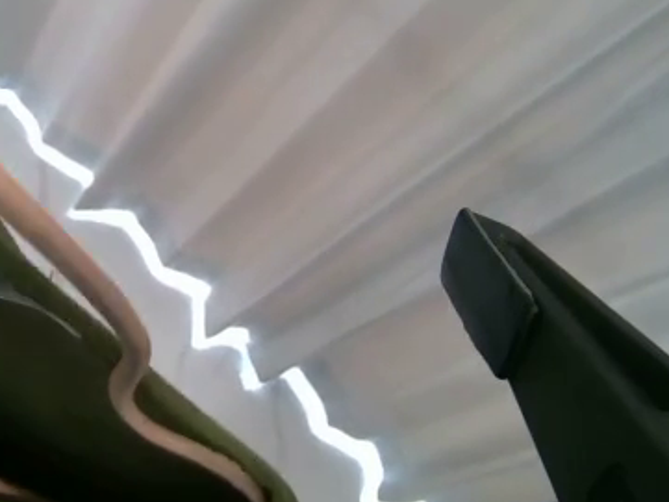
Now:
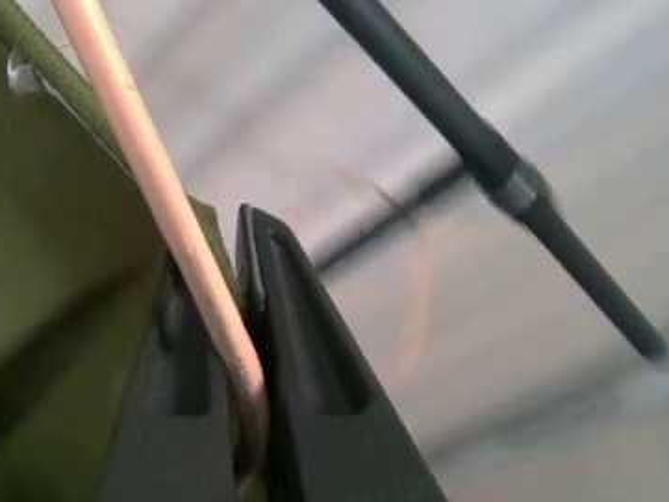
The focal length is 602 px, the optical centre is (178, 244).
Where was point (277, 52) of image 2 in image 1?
[659, 146]
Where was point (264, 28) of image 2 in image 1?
[648, 117]
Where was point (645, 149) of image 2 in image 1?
out of view
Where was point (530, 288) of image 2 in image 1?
out of view
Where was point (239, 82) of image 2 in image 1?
[599, 174]
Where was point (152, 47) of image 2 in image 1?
[496, 126]
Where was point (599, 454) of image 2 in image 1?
out of view
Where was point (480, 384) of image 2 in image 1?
out of view
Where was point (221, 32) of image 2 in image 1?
[588, 117]
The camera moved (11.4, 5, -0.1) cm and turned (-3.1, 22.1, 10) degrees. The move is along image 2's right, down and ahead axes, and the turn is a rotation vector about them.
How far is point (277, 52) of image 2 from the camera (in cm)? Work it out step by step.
Same point in image 1: (659, 146)
Lens distortion: too large to triangulate
Depth ≈ 100.8 cm
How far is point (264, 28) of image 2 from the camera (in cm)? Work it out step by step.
Same point in image 1: (648, 117)
Lens distortion: too large to triangulate
Depth ≈ 98.2 cm
